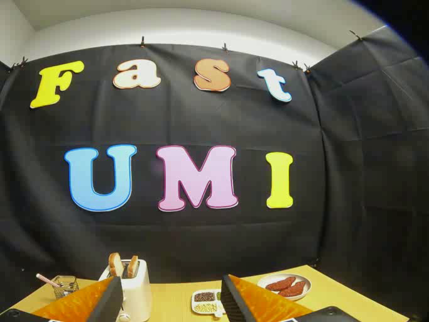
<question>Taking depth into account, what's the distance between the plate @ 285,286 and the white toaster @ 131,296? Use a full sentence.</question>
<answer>Between the plate @ 285,286 and the white toaster @ 131,296, the distance is 51.1 centimeters.</answer>
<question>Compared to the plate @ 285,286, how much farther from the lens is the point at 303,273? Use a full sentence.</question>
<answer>The distance from the camera to the point at 303,273 exceeds that to the plate @ 285,286 by 11.8 centimeters.</answer>
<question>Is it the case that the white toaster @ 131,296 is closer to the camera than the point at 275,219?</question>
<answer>Yes.</answer>
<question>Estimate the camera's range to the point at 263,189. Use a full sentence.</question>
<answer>In camera coordinates, the point at 263,189 has a depth of 93.4 centimeters.</answer>
